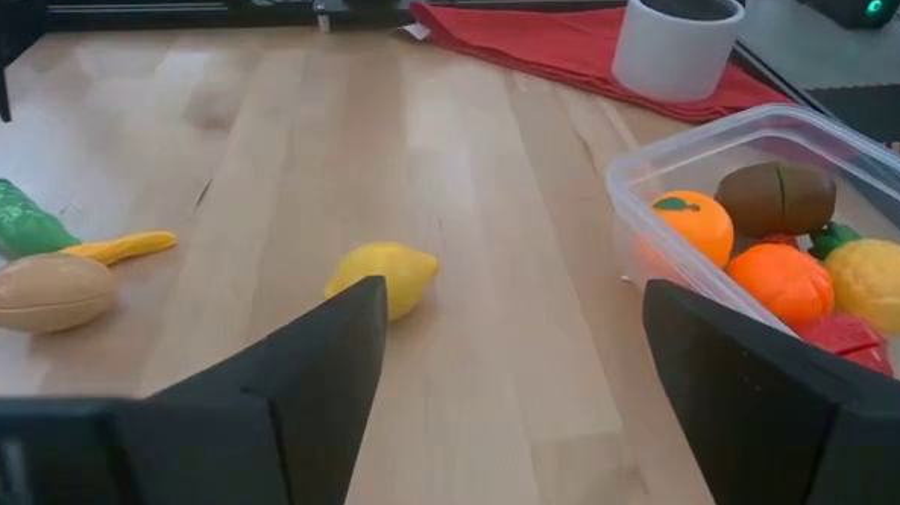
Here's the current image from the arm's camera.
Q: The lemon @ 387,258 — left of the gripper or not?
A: yep
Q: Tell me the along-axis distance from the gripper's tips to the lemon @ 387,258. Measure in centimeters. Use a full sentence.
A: For the fingertips to be even with the lemon @ 387,258, the arm must advance 14.1 centimeters.
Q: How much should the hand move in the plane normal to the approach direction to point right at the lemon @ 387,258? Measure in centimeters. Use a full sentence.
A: Aligning the claw with the lemon @ 387,258 in the gripper's frame takes 5.4 centimeters to the left and 5.0 centimeters down.
